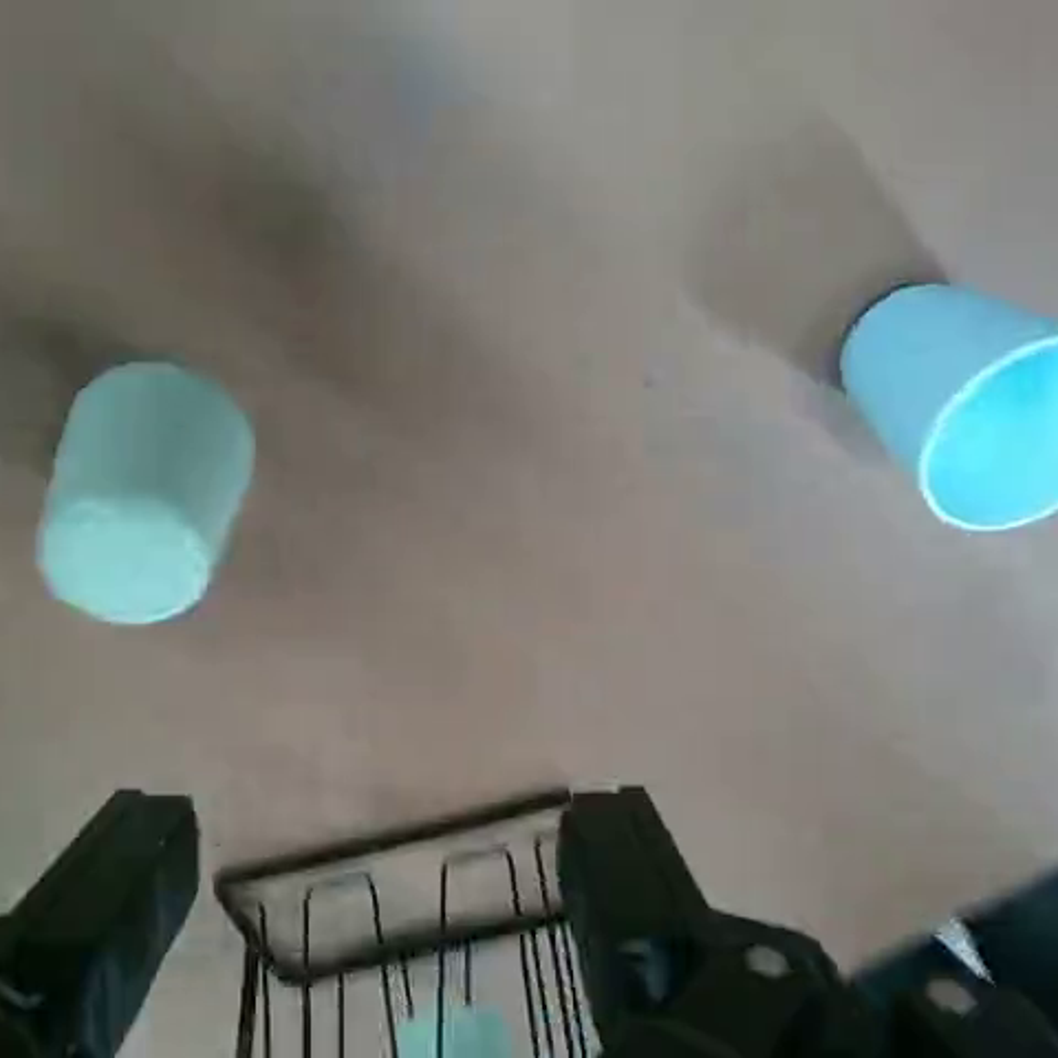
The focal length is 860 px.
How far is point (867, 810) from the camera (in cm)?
55.2
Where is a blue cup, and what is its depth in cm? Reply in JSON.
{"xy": [1008, 406], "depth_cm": 33.4}
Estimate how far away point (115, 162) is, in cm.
29.0
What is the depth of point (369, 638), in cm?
42.3
